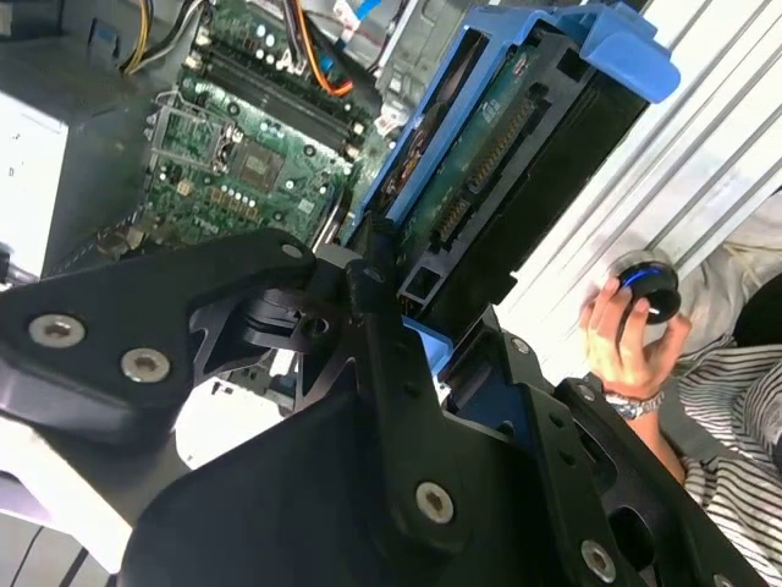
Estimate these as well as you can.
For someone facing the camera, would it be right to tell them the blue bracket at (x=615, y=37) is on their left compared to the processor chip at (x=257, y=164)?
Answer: yes
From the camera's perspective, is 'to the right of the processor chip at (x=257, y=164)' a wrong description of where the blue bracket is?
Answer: no
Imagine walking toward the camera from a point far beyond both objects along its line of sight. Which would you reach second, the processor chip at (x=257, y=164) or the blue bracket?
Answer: the blue bracket
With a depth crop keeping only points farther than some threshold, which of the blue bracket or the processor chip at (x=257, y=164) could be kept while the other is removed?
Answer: the processor chip
